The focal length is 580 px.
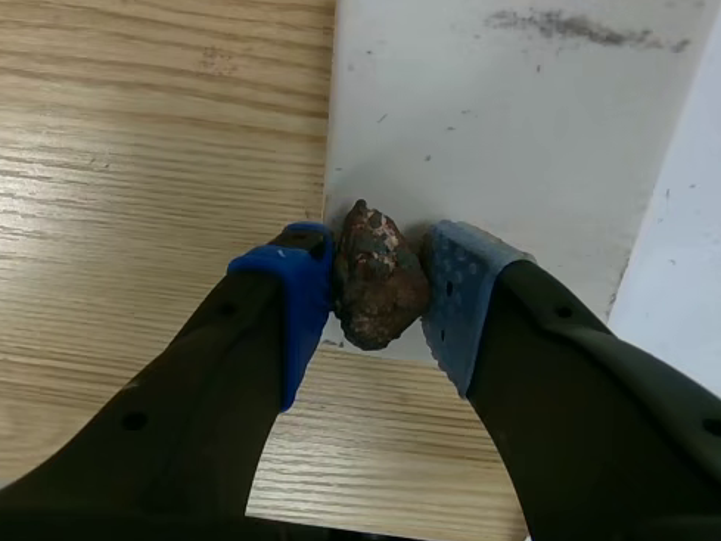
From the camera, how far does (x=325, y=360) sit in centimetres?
14.6

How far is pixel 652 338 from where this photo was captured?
13.8 cm

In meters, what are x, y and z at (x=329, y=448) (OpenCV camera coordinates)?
(-0.009, 0.049, 0.161)

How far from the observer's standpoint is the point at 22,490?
65mm

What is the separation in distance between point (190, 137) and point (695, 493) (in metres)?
0.10

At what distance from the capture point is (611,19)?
0.310 feet

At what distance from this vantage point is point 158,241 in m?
0.13

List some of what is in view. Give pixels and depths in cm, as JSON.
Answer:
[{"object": "small reddish-brown mineral", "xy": [378, 276], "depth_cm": 12.4}, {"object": "white streak plate", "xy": [500, 109], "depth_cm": 10.3}]

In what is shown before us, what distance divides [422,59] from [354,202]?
3.1 centimetres

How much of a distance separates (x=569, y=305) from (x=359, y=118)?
0.162 feet

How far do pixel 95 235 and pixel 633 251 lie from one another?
120 mm

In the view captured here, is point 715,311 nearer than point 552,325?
No

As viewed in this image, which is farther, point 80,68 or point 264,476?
point 264,476

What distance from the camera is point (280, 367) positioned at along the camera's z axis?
114mm

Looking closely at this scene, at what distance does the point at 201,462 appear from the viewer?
79mm

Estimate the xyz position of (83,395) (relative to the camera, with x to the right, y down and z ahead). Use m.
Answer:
(-0.076, 0.034, 0.155)

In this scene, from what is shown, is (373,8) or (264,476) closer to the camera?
(373,8)

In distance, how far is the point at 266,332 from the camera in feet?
0.34
